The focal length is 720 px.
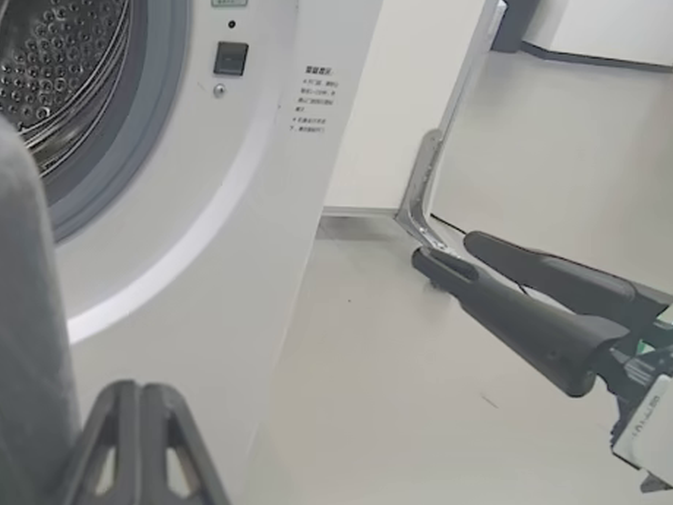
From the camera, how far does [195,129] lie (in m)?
0.473

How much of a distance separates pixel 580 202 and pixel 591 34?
5.766 feet

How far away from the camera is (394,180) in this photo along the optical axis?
1.320 meters

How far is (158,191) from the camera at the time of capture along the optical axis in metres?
0.485

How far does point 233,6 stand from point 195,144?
0.091m

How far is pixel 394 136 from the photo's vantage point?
1.269m

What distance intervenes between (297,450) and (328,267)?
0.456 metres

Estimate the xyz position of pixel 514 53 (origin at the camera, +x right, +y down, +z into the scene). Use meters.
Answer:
(0.711, -0.828, 3.354)

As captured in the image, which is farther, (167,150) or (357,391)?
(357,391)

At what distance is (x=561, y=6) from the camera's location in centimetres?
323.4

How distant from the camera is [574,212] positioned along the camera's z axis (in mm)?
1751

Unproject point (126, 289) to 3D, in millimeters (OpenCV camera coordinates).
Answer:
(-150, 28, 507)

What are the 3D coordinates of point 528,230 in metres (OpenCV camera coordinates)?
(0.366, -0.039, 1.597)

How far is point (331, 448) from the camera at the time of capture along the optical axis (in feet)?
2.726

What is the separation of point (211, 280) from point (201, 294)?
1.4 cm

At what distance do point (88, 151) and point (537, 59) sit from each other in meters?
3.126

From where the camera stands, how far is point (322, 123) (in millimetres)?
499

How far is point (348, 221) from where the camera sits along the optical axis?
54.95 inches

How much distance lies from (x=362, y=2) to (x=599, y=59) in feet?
10.377

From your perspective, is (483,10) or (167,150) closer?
(167,150)
